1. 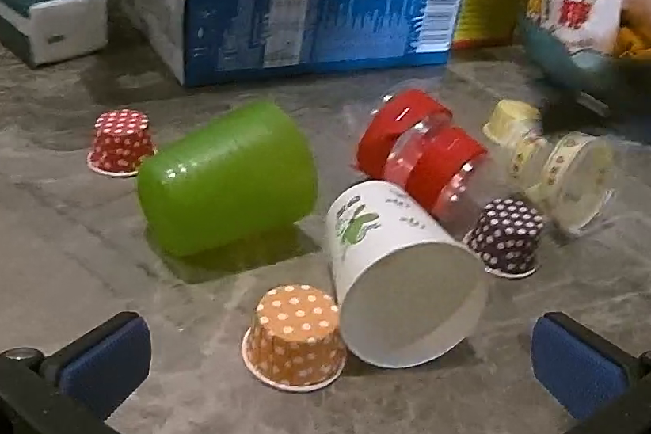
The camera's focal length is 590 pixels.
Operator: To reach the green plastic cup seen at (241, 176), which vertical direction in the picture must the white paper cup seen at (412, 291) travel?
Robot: Up
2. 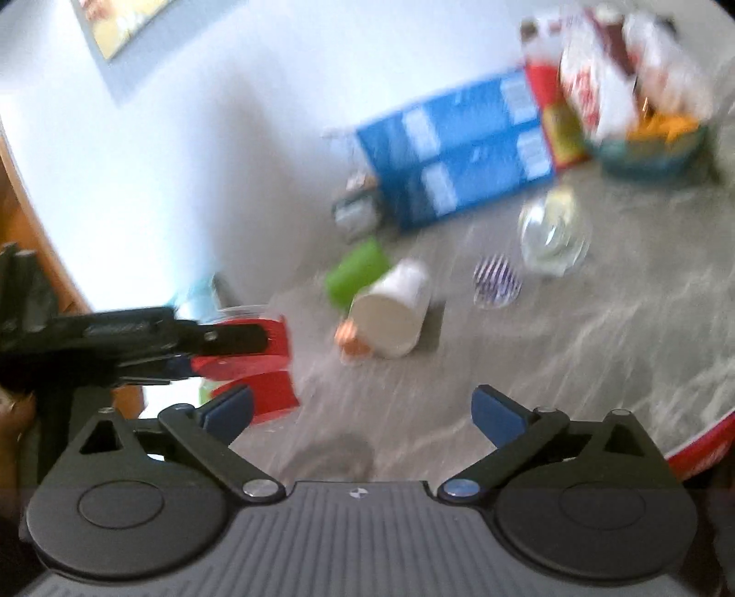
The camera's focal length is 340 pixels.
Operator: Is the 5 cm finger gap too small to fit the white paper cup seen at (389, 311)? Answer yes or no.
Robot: Yes
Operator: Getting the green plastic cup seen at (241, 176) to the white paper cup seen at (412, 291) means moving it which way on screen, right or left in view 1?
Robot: Right
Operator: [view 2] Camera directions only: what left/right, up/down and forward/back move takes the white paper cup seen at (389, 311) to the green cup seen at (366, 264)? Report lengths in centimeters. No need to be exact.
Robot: 2 cm left, 5 cm up and 9 cm forward
